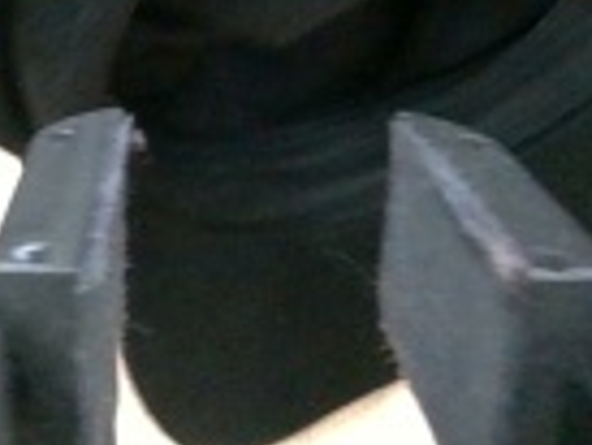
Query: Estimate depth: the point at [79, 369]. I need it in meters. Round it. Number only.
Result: 0.07
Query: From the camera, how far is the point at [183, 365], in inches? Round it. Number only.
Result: 10
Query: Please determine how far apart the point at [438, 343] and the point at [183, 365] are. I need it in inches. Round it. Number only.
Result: 6
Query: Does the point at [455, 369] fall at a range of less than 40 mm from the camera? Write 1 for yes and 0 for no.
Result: 0
